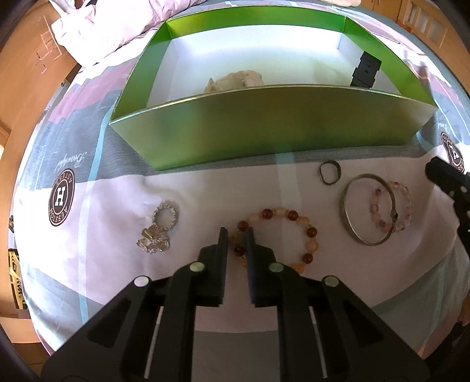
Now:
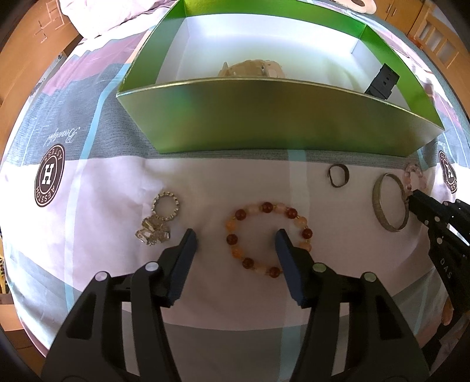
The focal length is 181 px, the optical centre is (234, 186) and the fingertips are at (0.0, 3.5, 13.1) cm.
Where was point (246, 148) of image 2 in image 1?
[234, 158]
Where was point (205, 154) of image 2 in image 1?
[197, 167]
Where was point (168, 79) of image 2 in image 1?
[159, 101]
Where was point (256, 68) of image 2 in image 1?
[239, 80]
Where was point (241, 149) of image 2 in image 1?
[230, 159]
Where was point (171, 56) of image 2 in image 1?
[161, 78]
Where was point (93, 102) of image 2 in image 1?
[96, 127]
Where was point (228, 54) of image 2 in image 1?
[215, 69]
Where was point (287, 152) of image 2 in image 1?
[275, 157]
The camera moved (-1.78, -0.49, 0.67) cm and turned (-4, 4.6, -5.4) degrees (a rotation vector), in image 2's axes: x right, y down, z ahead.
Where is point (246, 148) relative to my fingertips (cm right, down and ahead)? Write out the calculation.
Match in image 1: (234, 158)
Lens distortion: small
Corrected for the turn = (234, 158) rotated by (4, -4.6, 5.4) degrees = (223, 144)
Shift in x = 223 - 246 = -23 px
Pixels from centre = 223 - 234 = -11 px
Depth = (focal length * move right - pixels from centre * move ahead) / shift = (181 * (-1.78) - (-11) * 0.67) / (-23) = (-322.18 - (-7.37)) / (-23) = -314.81 / (-23) = 13.7 cm
Right of the camera = (x - centre x) * depth / focal length = (246 - 234) * 13.7 / 181 = 0.9 cm
Down from the camera = (y - centre y) * depth / focal length = (148 - 186) * 13.7 / 181 = -2.9 cm
Offset = (right, down, depth) - fingertips = (0.9, -2.9, 13.7) - (0.0, 3.5, 13.1) = (0.9, -6.4, 0.6) cm
If I closed now, would that point be between the fingertips? no
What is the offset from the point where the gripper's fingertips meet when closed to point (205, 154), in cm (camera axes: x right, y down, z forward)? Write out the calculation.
Match in image 1: (197, 167)
Lens distortion: small
Corrected for the turn = (197, 167) rotated by (4, -4.6, 5.4) degrees = (184, 149)
Shift in x = 184 - 205 = -21 px
Pixels from centre = 184 - 234 = -50 px
Depth = (focal length * move right - pixels from centre * move ahead) / shift = (181 * (-1.78) - (-50) * 0.67) / (-21) = (-322.18 - (-33.5)) / (-21) = -288.68 / (-21) = 13.7 cm
Right of the camera = (x - centre x) * depth / focal length = (205 - 234) * 13.7 / 181 = -2.2 cm
Down from the camera = (y - centre y) * depth / focal length = (154 - 186) * 13.7 / 181 = -2.4 cm
Offset = (right, down, depth) - fingertips = (-2.2, -2.4, 13.7) - (0.0, 3.5, 13.1) = (-2.2, -5.9, 0.6) cm
If I closed now, would that point be between the fingertips? no
